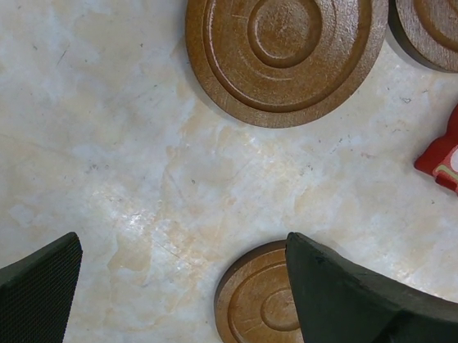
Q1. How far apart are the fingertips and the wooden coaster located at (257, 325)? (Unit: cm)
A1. About 15.2 cm

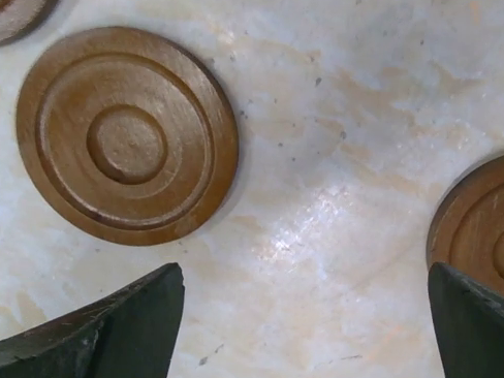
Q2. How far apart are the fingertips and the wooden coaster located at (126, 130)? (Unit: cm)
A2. About 13.4 cm

